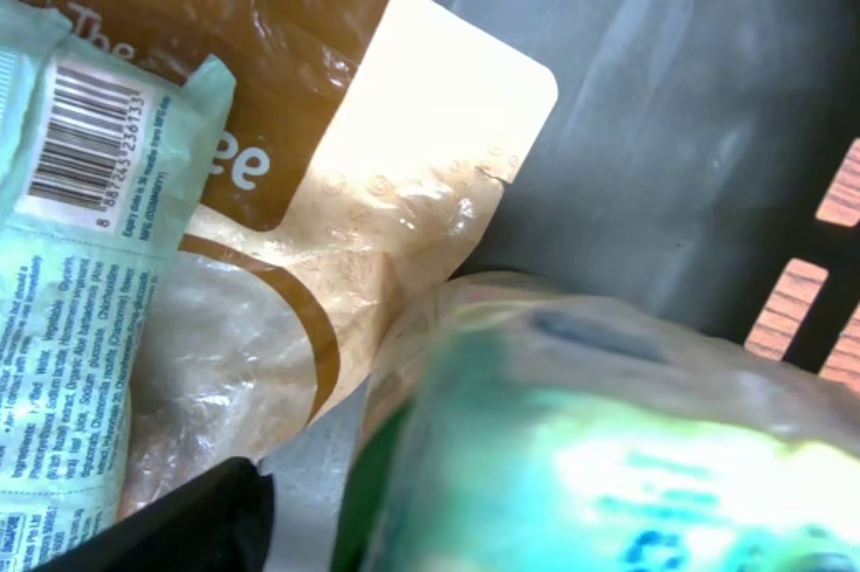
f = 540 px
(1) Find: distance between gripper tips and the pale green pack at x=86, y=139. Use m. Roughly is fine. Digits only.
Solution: 0.09
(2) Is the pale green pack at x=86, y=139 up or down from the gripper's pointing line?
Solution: up
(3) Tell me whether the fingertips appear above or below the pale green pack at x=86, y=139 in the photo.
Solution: below
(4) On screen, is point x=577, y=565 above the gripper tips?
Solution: no
